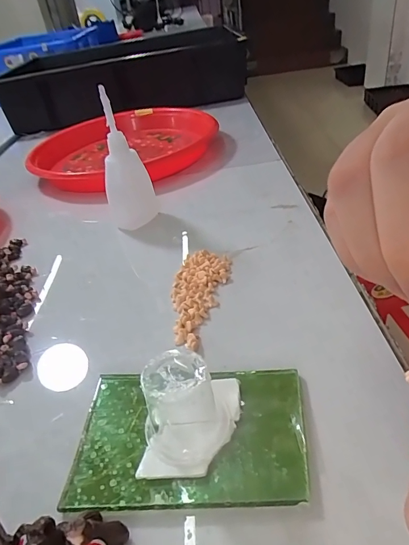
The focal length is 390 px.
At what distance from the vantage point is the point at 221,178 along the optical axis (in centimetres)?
43.0

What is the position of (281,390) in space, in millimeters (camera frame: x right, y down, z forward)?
(38, 58, 193)

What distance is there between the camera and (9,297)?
28.2 cm

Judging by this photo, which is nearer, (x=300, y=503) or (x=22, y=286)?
(x=300, y=503)

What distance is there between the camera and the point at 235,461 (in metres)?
0.165

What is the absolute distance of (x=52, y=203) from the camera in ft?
1.377

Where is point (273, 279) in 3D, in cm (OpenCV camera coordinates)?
(4.9, 0.5, 27.6)

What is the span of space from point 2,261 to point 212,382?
22.3 cm

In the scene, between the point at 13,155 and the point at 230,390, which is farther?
the point at 13,155

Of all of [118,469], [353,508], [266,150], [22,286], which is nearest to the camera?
[353,508]

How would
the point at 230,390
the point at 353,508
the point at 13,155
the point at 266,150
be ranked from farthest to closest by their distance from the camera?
the point at 13,155, the point at 266,150, the point at 230,390, the point at 353,508

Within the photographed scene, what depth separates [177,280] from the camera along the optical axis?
0.278 meters

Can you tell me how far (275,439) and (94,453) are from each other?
82 mm

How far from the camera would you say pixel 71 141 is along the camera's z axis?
0.555m

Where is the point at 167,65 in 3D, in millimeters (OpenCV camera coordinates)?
(-62, -353, 669)

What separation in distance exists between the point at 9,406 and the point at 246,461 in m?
0.133

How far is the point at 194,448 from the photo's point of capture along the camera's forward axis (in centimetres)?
17.1

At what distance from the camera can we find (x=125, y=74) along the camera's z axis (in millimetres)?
655

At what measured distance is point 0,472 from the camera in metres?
0.183

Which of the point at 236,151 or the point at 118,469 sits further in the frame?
the point at 236,151

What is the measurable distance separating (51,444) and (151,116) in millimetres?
507

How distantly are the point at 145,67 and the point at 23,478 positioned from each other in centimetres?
64.3

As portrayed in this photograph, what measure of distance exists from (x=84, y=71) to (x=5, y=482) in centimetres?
62.3
